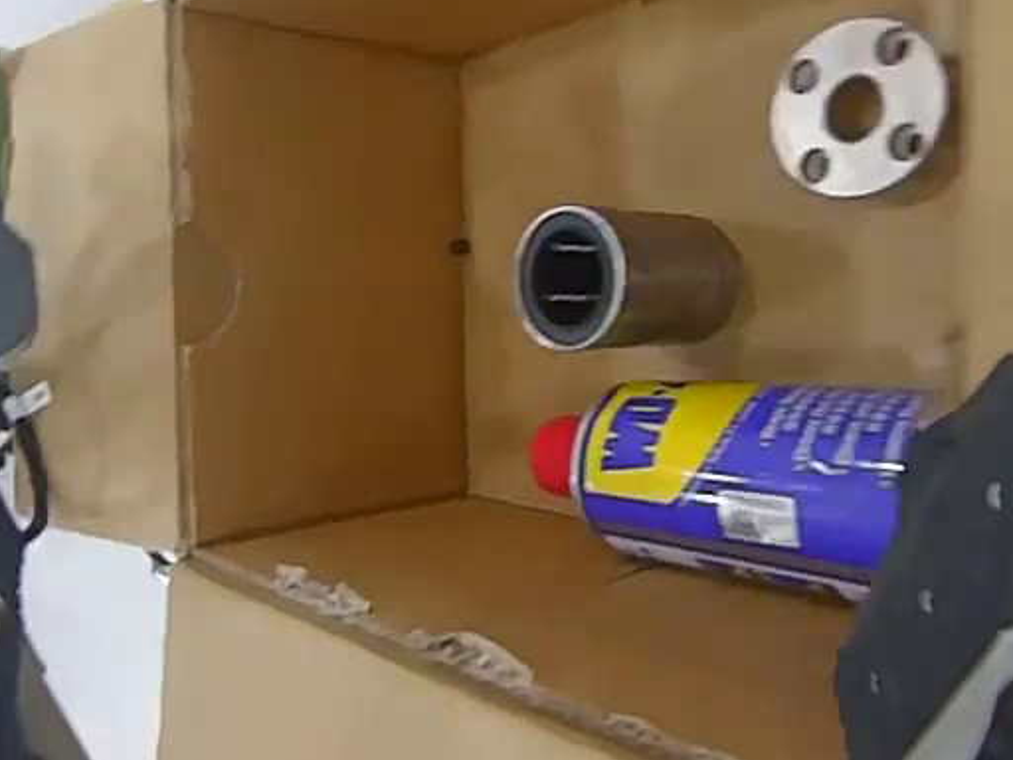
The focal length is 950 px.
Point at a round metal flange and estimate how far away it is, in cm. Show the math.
Position in the image: (863, 94)
Endpoints: (860, 18), (860, 196)
Apparent size = 196 − 18 = 178 px
Real size ≈ 5.6 cm
Distance from the camera = focal length × real size / apparent size = 950 × 5.6 / 178 = 29.9 cm
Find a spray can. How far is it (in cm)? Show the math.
Position in the image: (723, 477)
Endpoints: (705, 570), (740, 383)
Apparent size = √((740 − 705)² + (570 − 383)²) = 190 px
Real size ≈ 6.2 cm
Distance from the camera = focal length × real size / apparent size = 950 × 6.2 / 190 = 31.0 cm
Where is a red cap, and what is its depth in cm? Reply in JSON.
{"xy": [556, 442], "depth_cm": 36.9}
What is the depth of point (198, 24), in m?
0.39
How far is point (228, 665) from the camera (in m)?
0.35
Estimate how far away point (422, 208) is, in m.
0.46
